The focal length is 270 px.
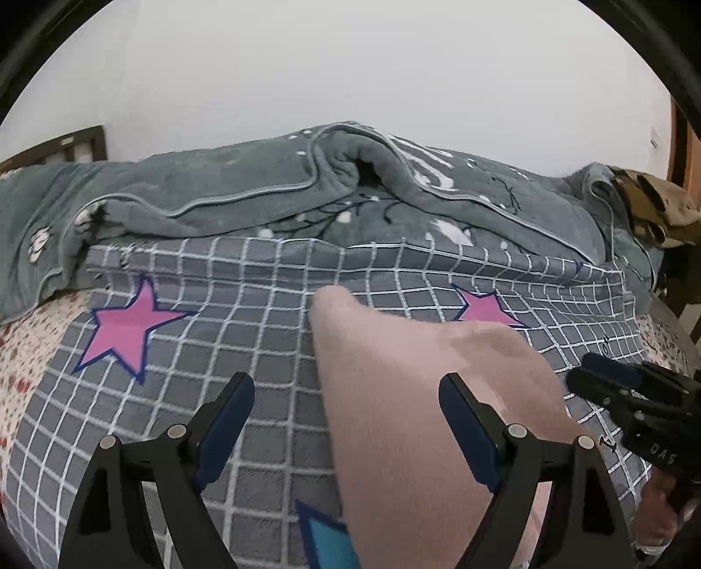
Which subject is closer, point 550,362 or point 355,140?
point 550,362

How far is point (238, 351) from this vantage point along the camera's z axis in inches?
9.91

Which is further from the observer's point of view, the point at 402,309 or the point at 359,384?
the point at 402,309

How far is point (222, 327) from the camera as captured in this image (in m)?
0.274

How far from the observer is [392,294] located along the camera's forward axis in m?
0.353

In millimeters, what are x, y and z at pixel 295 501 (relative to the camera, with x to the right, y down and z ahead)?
(-35, 137, 148)

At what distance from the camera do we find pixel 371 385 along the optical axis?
0.184m

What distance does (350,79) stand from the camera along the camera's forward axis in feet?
1.695

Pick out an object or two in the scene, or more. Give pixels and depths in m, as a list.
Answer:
- pink knitted garment (420, 412): 0.160 m
- grey checked bedsheet (246, 350): 0.255 m

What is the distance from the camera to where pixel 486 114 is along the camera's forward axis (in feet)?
1.784

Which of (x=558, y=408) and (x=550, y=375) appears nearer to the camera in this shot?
(x=558, y=408)

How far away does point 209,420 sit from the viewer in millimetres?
74

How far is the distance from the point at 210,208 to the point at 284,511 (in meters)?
0.358

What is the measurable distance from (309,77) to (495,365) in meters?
0.749

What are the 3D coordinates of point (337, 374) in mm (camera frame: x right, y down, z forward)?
(-7, 53, 201)

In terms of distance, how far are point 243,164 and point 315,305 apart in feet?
0.895

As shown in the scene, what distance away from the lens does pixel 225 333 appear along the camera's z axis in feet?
0.877

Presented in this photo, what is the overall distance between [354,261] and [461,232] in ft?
0.573
